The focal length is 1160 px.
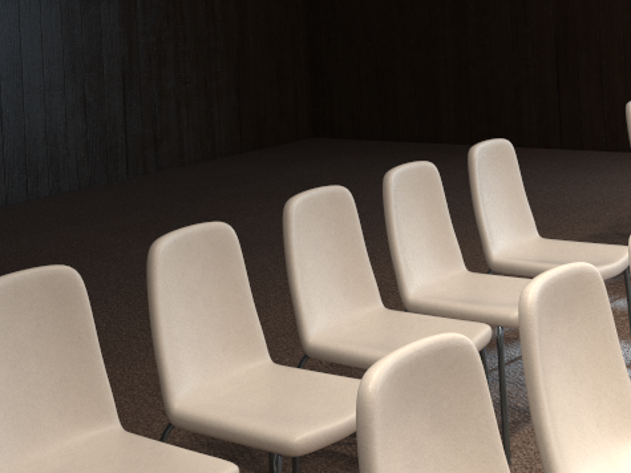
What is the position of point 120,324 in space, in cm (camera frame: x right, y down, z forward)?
(-93, 41, 578)

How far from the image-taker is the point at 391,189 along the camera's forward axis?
13.6 feet

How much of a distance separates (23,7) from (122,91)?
129 centimetres

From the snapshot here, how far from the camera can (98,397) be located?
308 cm

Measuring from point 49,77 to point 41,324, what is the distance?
6.68m

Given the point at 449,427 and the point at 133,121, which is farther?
the point at 133,121

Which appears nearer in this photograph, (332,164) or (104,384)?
(104,384)

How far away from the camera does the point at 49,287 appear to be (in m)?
3.00

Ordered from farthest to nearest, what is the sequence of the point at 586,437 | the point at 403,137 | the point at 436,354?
the point at 403,137
the point at 586,437
the point at 436,354

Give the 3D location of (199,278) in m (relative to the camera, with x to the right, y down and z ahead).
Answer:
(-0.33, 0.11, 3.42)

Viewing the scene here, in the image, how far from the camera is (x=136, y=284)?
6.51 m

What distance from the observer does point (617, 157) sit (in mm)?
9934

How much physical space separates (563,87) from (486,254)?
20.0ft

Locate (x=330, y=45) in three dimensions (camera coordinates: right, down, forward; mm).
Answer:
(153, -1916, 11829)

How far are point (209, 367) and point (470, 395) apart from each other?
123 centimetres

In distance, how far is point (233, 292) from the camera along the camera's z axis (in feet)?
11.5

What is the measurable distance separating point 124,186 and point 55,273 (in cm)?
682

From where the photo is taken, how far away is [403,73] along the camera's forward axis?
11.4m

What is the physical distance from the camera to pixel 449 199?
8450 mm

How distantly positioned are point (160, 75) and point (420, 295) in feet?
21.6

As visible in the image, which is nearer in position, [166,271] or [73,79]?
[166,271]

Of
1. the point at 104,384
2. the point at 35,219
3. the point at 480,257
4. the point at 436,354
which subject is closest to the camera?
the point at 436,354

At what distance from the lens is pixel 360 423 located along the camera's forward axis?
6.83 ft
